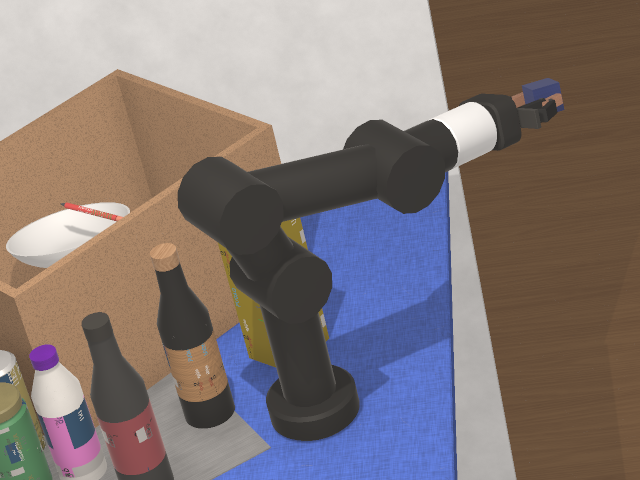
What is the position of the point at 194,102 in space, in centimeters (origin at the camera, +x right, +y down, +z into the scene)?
(-15.7, -17.2, 242.8)

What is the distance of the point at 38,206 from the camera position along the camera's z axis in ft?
8.204

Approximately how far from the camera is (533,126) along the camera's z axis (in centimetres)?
216.9

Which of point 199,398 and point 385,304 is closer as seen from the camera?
point 199,398

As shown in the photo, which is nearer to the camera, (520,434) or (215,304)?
(215,304)

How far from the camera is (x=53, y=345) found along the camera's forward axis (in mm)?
2201

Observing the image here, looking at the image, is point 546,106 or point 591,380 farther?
point 591,380

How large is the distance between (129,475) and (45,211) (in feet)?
1.639

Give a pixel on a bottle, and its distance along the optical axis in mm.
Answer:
[65,418], 2144 mm

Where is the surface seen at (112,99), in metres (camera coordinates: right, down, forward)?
(-0.271, -0.183, 2.536)

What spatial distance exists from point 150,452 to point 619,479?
4.413ft

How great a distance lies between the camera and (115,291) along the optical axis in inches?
88.31

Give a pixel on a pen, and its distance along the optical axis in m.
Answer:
(91,211), 2.388 m

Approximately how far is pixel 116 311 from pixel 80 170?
0.337m

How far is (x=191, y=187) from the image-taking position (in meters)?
2.034

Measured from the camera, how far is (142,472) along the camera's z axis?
2.132 metres

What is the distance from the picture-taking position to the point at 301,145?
2.691 metres

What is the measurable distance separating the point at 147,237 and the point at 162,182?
0.344 m

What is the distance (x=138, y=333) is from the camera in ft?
7.506
